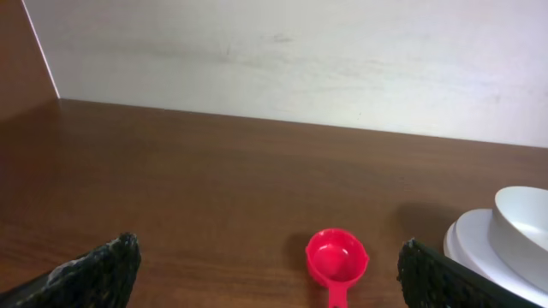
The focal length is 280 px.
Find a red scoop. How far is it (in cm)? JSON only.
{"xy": [337, 257], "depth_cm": 29.3}
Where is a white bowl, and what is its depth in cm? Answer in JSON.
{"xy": [520, 204], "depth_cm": 30.1}
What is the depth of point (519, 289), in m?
0.24
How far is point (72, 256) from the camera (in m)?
0.28
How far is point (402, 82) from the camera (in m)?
0.56
